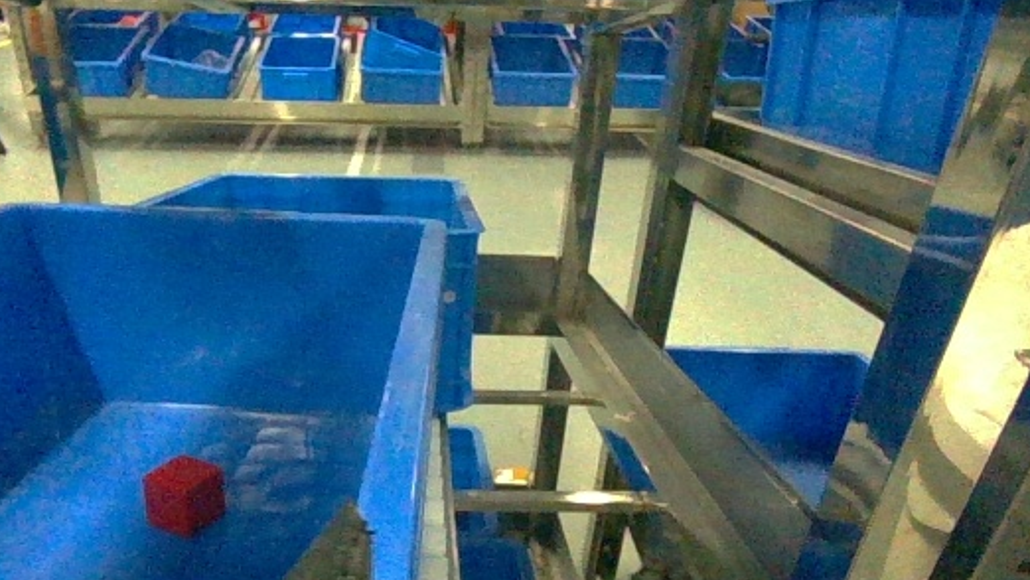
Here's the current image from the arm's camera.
Teleop here, how wide is the small plain red cube so I can set the jaws in mm? Answer in JSON. -> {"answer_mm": 49}
please estimate depth for the small plain red cube
(Unit: mm) Answer in JSON. -> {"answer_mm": 487}
